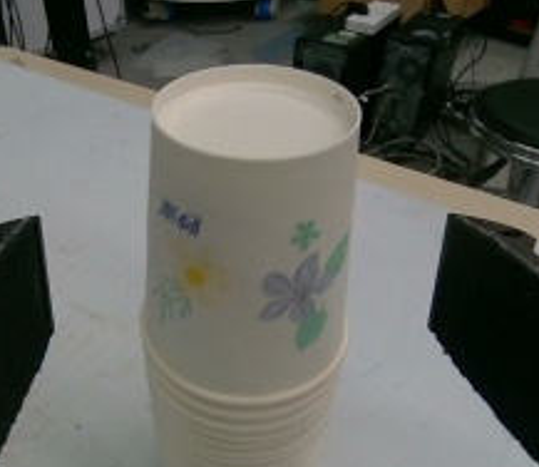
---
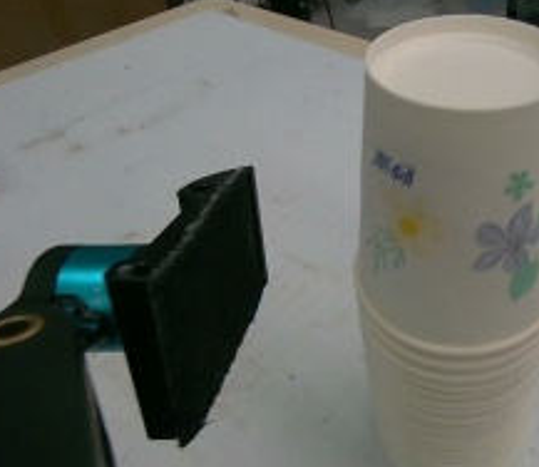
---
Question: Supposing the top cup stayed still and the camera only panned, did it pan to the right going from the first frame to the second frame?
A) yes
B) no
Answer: B) no

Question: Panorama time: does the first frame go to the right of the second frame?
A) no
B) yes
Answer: B) yes

